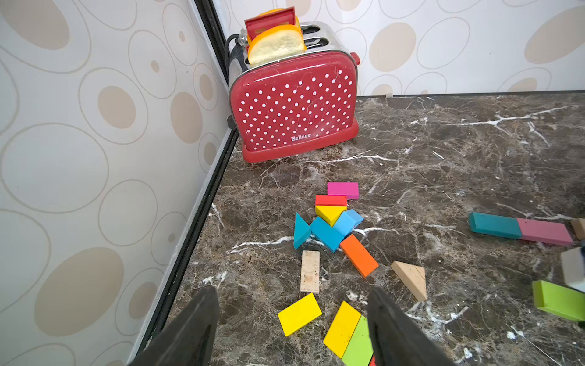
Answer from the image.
(1) How far is the fingertip position from the yellow block at pixel 303,311? Roughly is fine. Write numbers in words.
Solution: Twenty-four centimetres.
(2) does the gripper need to shift left to line up with the pink rectangular wooden brick at pixel 338,188
(yes/no)
Solution: No.
(3) How far forward is the pink rectangular wooden brick at pixel 338,188, measured from the fingertips along where the gripper points? Roughly is fine. Write numbers in words.
Solution: Thirty centimetres.
(4) Please say if the bare-wood block at pixel 309,266 is on the left or right of the tool.
Solution: Right.
(5) Approach-axis distance from fingertips to the bare-wood block at pixel 309,266, please. Roughly is fine. Write numbers in words.
Solution: Eighteen centimetres.
